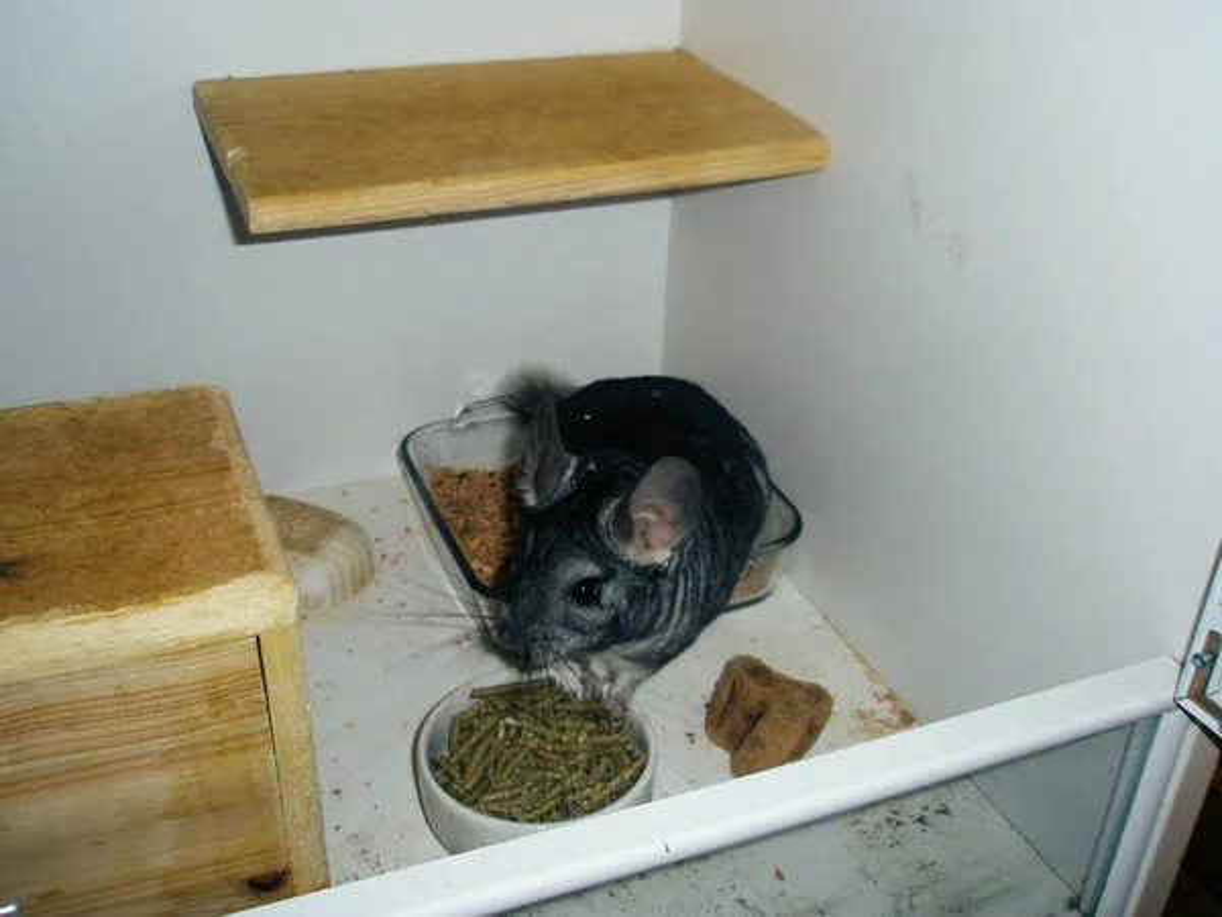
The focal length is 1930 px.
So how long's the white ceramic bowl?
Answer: about 0.117 meters
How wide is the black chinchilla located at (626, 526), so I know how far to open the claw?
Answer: about 0.119 meters
